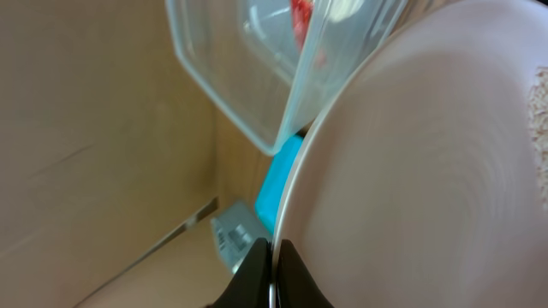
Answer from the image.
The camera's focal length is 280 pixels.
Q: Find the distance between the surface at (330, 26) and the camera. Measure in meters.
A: 0.229
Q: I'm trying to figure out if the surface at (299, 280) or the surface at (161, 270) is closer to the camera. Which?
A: surface at (299, 280)
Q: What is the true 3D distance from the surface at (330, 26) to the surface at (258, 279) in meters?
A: 0.217
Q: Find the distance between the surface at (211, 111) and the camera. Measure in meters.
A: 0.656
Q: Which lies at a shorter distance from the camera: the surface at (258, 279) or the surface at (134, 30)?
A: surface at (258, 279)
